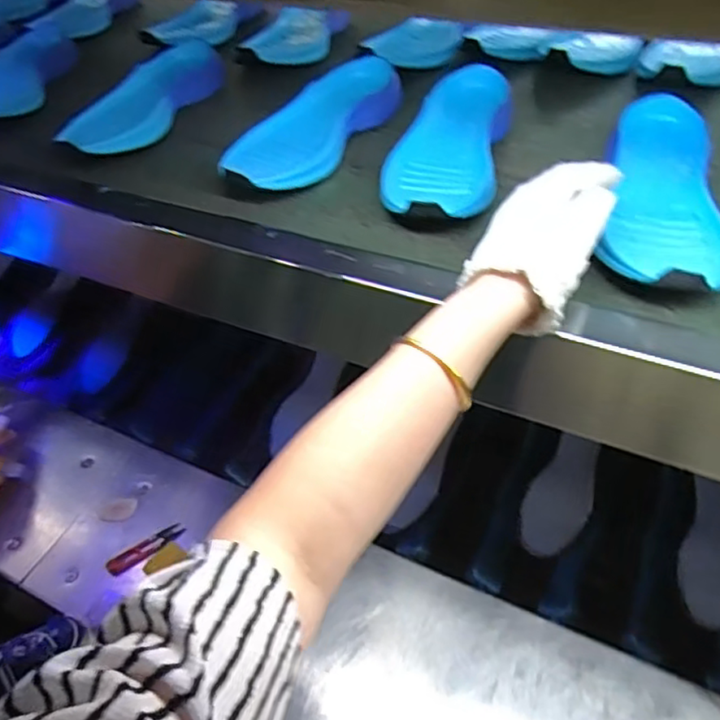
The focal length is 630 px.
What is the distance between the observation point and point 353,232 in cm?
55.1

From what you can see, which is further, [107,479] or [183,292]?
[183,292]

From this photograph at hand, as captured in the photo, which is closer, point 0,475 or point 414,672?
point 414,672

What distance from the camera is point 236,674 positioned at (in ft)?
0.794

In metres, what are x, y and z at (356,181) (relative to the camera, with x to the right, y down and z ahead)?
(-0.004, -0.174, 0.615)

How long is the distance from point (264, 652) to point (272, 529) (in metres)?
0.062

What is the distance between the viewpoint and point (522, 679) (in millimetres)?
673

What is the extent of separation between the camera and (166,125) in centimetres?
71.5

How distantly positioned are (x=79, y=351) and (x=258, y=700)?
1052 mm

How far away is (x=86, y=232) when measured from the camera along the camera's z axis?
1051mm

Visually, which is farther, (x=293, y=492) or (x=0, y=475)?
(x=0, y=475)

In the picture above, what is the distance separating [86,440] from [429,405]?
30.01 inches

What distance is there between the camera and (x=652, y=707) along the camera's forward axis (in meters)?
0.649

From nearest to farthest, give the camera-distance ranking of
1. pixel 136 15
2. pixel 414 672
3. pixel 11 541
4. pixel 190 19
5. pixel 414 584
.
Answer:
pixel 414 672
pixel 414 584
pixel 11 541
pixel 190 19
pixel 136 15

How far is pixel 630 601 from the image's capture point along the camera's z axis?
0.775 m

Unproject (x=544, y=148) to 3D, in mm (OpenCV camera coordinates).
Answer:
(187, -215, 638)

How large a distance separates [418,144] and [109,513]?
2.130 feet

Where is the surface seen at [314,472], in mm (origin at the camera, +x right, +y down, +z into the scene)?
(-24, 58, 325)

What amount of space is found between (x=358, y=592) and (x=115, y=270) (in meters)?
0.696

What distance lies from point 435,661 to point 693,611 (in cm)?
32.2

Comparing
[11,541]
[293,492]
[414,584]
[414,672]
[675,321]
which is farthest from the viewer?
[11,541]

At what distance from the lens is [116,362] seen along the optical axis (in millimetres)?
1130

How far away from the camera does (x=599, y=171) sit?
17.88 inches
